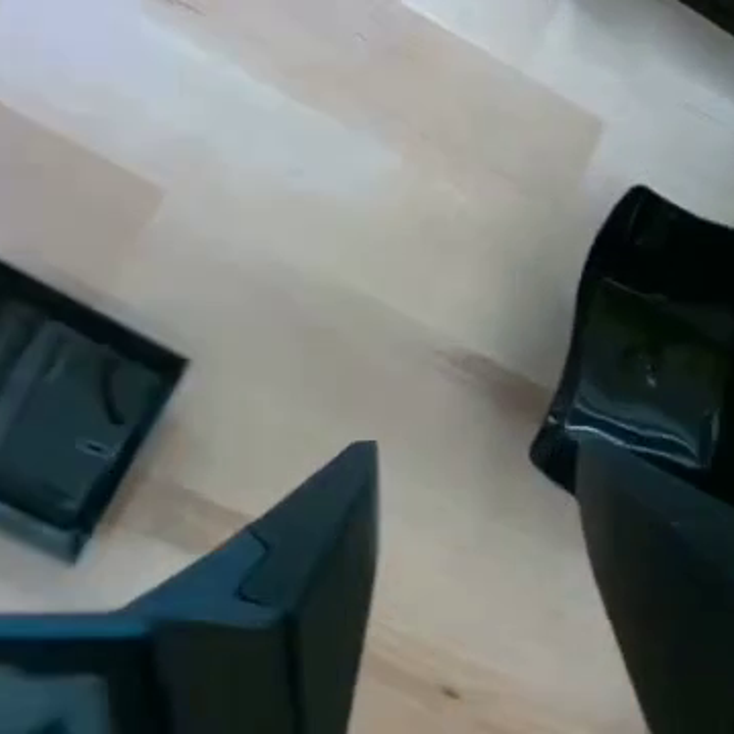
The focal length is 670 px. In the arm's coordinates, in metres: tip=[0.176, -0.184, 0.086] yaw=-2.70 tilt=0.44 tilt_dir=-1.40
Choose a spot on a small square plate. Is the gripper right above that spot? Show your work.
Small square plate: at (23, 404)
Going straight down, the gripper lands at: (425, 443)
Offset right in the picture ≈ -0.112 m
Offset up in the picture ≈ 0.011 m
Picture right, in the arm's axes = (cos(yaw), sin(yaw)) = (cos(-2.70), sin(-2.70)) = (-0.904, -0.427)
Picture up, in the arm's axes = (-sin(yaw), cos(yaw)) = (0.427, -0.904)
Move = offset right * picture right + offset up * picture up = -0.112 * (-0.904, -0.427) + 0.011 * (0.427, -0.904) = (0.106, 0.038) m
Goal = tip + move = (0.176, -0.184) + (0.106, 0.038) = (0.282, -0.146) m
Distance to move = sqrt(0.106^2 + 0.038^2) = 0.113 m
Lined up (within 0.02 m)? 0.113 >= 0.02, so no
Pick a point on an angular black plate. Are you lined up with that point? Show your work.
Angular black plate: at (698, 368)
Going straight down, the gripper lands at: (425, 443)
Offset right in the picture ≈ 0.091 m
Offset up in the picture ≈ 0.024 m
Picture right, in the arm's axes = (cos(yaw), sin(yaw)) = (cos(-2.70), sin(-2.70)) = (-0.904, -0.427)
Picture up, in the arm's axes = (-sin(yaw), cos(yaw)) = (0.427, -0.904)
Move = offset right * picture right + offset up * picture up = 0.091 * (-0.904, -0.427) + 0.024 * (0.427, -0.904) = (-0.072, -0.061) m
Goal = tip + move = (0.176, -0.184) + (-0.072, -0.061) = (0.104, -0.245) m
Distance to move = sqrt((-0.072)^2 + (-0.061)^2) = 0.094 m
Lined up (within 0.02 m)? 0.094 >= 0.02, so no
